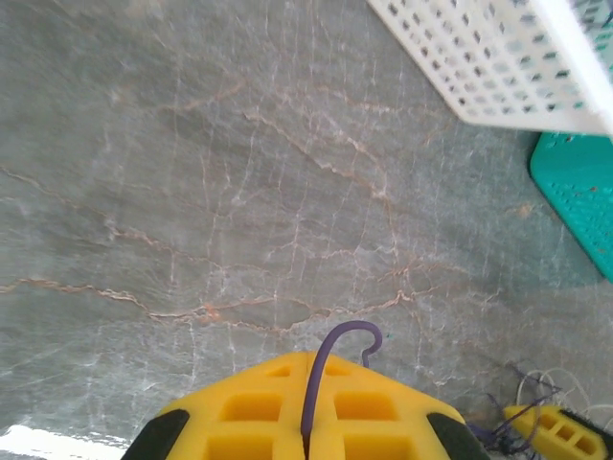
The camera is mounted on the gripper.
Point (308,421) or point (406,267), which one's closer?

point (308,421)

Find which of point (102,264) and point (240,144) lies farther from the camera.

point (240,144)

camera to point (374,384) distance pls

7.3 cm

What's the depth to point (512,30)?

16.5 cm

Say how far point (308,421) is from point (512,30).

18.3 cm

